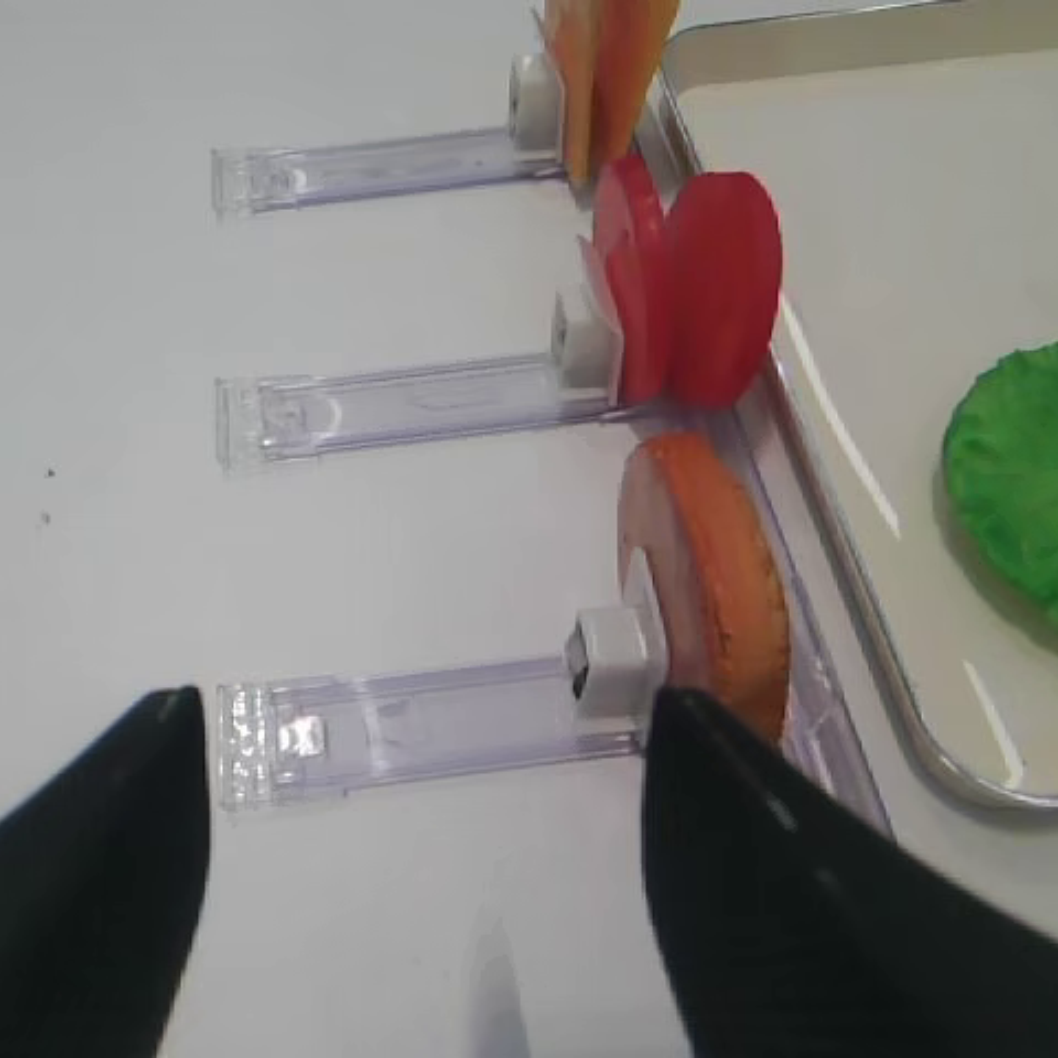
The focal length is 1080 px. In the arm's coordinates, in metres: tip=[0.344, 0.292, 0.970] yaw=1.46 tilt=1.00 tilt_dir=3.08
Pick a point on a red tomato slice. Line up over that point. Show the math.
Red tomato slice: at (719, 230)
Going straight down, the gripper lands at: (484, 1035)
Gap right in the image ≈ 0.088 m
Gap up in the image ≈ 0.215 m
Image right, in the arm's axes = (cos(yaw), sin(yaw)) = (cos(1.46), sin(1.46)) = (0.111, 0.994)
Image up, in the arm's axes = (-sin(yaw), cos(yaw)) = (-0.994, 0.111)
Move = gap right * image right + gap up * image up = 0.088 * (0.111, 0.994) + 0.215 * (-0.994, 0.111) = (-0.204, 0.111) m
Goal = tip + move = (0.344, 0.292) + (-0.204, 0.111) = (0.140, 0.403) m
Distance to move = sqrt((-0.204)^2 + 0.111^2) = 0.232 m
Lined up to begin with (within 0.02 m)? 0.232 >= 0.02, so no
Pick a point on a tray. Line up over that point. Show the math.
Tray: at (931, 144)
Going straight down, the gripper lands at: (484, 1035)
Gap right in the image ≈ 0.207 m
Gap up in the image ≈ 0.337 m
Image right, in the arm's axes = (cos(yaw), sin(yaw)) = (cos(1.46), sin(1.46)) = (0.111, 0.994)
Image up, in the arm's axes = (-sin(yaw), cos(yaw)) = (-0.994, 0.111)
Move = gap right * image right + gap up * image up = 0.207 * (0.111, 0.994) + 0.337 * (-0.994, 0.111) = (-0.312, 0.243) m
Goal = tip + move = (0.344, 0.292) + (-0.312, 0.243) = (0.032, 0.535) m
Distance to move = sqrt((-0.312)^2 + 0.243^2) = 0.395 m
Lined up to begin with (within 0.02 m)? 0.395 >= 0.02, so no
